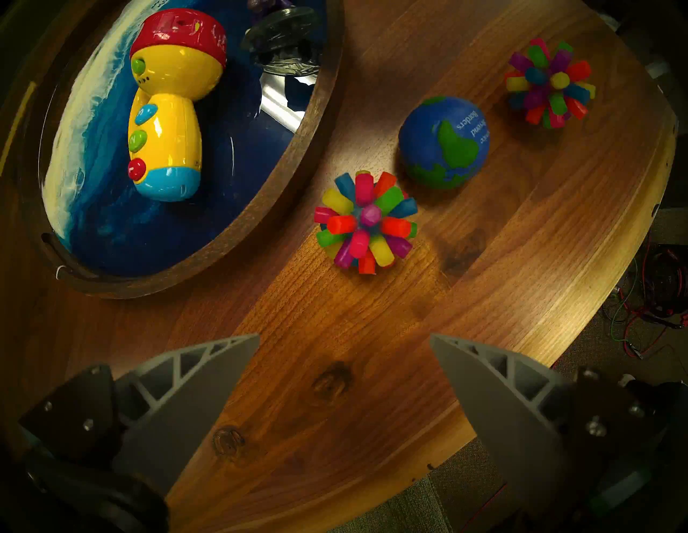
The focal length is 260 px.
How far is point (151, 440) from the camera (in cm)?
5.3
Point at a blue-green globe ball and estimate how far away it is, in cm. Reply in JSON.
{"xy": [443, 136], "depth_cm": 15.4}
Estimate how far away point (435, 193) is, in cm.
21.8
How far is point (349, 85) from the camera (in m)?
0.214
